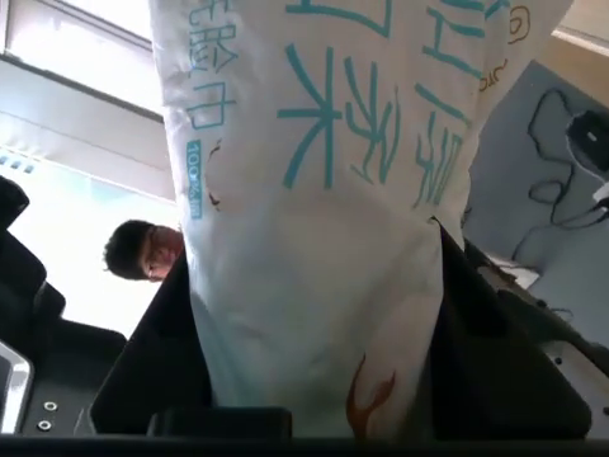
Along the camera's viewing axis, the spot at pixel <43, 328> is 9.9 inches out.
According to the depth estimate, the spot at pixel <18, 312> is 9.2 inches from the camera.
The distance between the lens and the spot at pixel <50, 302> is 10.3 inches.
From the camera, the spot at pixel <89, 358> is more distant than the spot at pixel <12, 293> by 1.4 inches.
